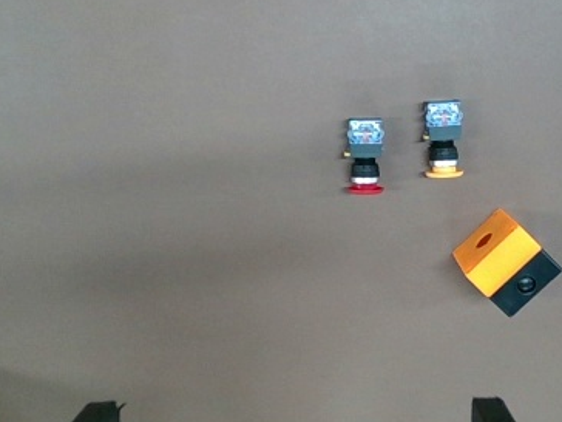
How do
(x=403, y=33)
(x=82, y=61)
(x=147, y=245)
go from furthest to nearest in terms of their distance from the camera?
1. (x=147, y=245)
2. (x=82, y=61)
3. (x=403, y=33)

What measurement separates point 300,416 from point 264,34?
17.06 inches

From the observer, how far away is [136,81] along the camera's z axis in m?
0.629

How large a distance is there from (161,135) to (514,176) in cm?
37.7

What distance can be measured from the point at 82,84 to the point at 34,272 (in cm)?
21.9

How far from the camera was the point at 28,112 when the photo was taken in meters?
0.648

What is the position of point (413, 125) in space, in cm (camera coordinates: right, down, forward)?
(13.8, -8.9, 61.2)

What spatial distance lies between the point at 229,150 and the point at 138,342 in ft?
0.811

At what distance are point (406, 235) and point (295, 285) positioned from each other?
134mm

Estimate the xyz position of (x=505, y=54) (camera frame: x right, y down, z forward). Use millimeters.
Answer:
(229, -159, 585)

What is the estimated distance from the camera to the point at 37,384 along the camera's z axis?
0.727 m

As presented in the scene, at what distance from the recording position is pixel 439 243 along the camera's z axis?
0.640m

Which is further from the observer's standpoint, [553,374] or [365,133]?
[553,374]

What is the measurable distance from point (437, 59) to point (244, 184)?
0.240 m

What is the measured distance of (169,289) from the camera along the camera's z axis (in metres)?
0.683

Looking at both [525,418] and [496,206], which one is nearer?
[496,206]

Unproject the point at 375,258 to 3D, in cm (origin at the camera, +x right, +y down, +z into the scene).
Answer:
(10.5, 5.2, 65.1)

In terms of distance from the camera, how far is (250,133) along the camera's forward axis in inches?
24.85

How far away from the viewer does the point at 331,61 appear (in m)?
0.604

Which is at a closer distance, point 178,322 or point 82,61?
point 82,61

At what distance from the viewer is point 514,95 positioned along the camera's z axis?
59.3 cm

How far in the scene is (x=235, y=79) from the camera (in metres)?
0.619

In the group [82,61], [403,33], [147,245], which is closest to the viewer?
[403,33]
